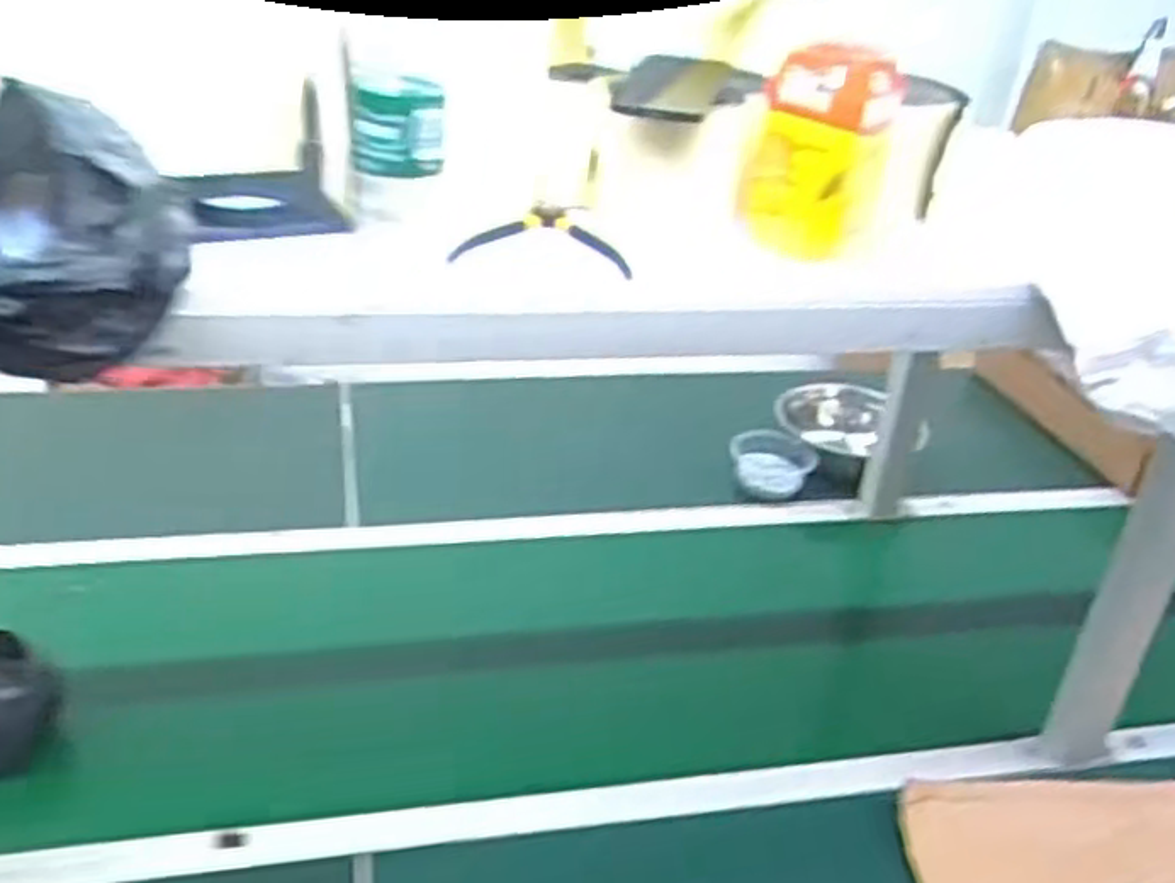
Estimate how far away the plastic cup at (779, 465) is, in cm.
142.1
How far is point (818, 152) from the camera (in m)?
0.789
